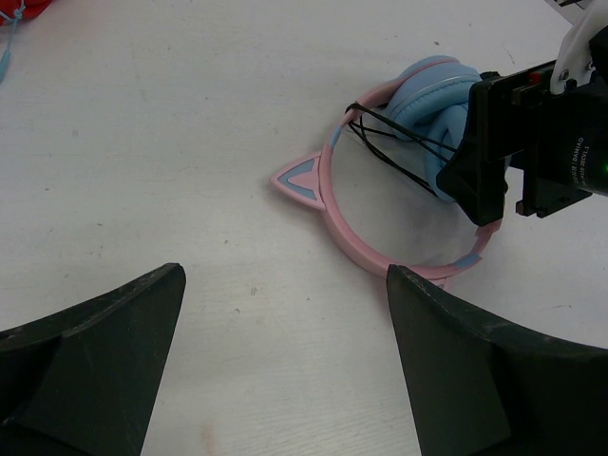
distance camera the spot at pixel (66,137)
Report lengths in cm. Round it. About 29 cm
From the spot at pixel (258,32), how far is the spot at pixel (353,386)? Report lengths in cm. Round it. About 35 cm
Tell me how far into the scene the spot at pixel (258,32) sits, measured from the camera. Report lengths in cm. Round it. About 38 cm
